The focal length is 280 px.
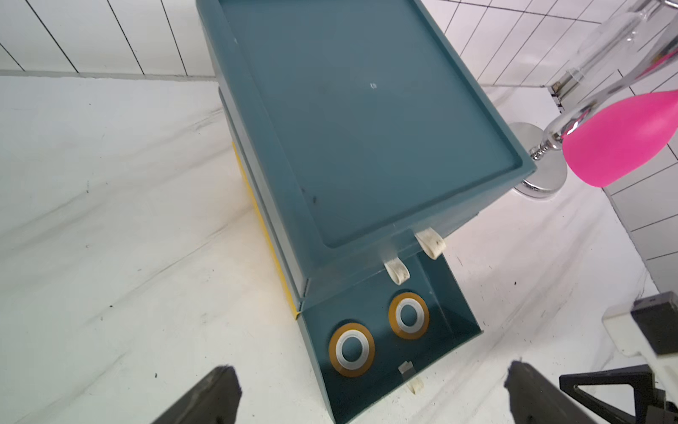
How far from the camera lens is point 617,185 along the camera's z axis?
21.31 inches

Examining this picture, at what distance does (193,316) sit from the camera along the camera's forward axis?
0.325 m

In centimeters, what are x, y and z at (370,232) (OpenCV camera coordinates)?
(1.9, 1.1, 15.9)

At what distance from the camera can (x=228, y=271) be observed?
13.74 inches

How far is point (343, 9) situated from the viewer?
23.4cm

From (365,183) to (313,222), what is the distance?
4.2cm

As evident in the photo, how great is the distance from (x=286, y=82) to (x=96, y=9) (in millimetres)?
352

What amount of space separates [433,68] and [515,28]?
43.9cm

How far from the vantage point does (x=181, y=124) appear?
412mm

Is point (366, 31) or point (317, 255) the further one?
point (366, 31)

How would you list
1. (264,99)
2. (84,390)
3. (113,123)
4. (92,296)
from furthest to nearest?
(113,123) > (92,296) > (84,390) > (264,99)

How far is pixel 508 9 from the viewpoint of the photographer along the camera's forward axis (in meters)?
0.479

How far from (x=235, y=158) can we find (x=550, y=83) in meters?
0.739

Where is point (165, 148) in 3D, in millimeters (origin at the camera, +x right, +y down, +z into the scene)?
(-225, -78, 395)

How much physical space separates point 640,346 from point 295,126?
0.273m

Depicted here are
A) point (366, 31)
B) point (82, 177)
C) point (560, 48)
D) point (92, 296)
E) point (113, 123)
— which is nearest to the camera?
point (366, 31)

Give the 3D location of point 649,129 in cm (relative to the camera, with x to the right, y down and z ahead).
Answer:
(33.6, -8.4, 28.2)

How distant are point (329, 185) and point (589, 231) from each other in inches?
22.27

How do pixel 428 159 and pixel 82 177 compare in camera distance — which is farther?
pixel 82 177

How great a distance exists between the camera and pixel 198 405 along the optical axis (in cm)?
7.8

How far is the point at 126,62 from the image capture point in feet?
1.426

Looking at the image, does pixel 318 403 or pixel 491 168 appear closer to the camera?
pixel 491 168

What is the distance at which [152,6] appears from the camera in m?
0.383
